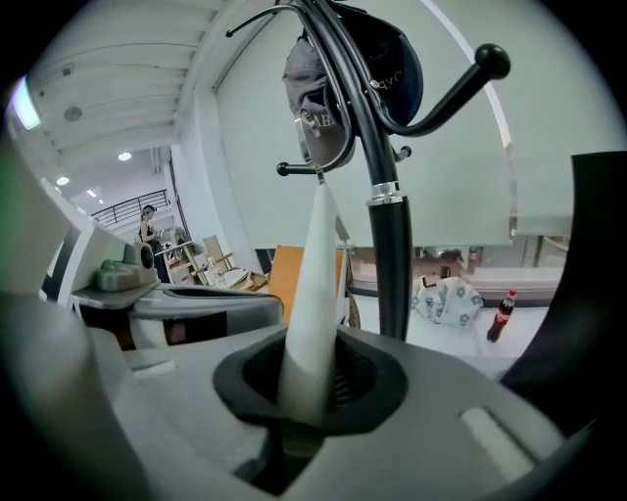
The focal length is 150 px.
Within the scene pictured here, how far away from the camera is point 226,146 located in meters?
1.095

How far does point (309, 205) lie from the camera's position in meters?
0.809

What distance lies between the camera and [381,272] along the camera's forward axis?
0.602 ft

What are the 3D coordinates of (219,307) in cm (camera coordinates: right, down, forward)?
(-5.7, 3.4, 7.6)

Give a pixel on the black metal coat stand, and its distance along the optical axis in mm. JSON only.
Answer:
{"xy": [393, 254], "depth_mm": 164}

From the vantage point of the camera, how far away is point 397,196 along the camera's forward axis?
0.467 ft

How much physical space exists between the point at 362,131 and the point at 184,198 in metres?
3.063

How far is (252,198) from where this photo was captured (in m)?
1.111

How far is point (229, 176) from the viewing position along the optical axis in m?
1.200

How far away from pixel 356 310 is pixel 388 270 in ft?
1.183

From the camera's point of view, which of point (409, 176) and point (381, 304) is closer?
point (381, 304)

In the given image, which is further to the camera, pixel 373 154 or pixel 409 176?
pixel 409 176

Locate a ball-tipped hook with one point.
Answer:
[486,63]

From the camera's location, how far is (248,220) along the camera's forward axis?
4.136 ft

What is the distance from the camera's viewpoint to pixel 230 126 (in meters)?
0.982

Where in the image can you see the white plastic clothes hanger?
[314, 285]

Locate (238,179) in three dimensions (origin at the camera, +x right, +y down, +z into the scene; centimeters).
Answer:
(-66.9, -61.9, 114.2)

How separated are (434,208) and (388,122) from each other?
0.506 metres

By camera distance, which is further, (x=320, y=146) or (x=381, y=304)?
(x=320, y=146)

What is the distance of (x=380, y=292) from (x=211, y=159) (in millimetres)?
1615
